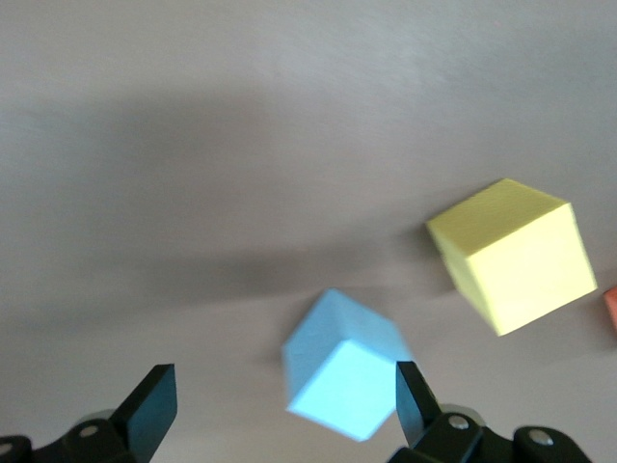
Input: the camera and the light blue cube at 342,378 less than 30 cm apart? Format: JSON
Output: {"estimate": true}
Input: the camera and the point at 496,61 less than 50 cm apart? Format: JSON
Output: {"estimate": true}
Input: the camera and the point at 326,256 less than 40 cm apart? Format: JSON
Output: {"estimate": true}
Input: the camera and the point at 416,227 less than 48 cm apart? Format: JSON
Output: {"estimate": true}
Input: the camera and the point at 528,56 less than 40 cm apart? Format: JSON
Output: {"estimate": true}
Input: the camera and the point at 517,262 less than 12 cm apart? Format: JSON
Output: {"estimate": false}
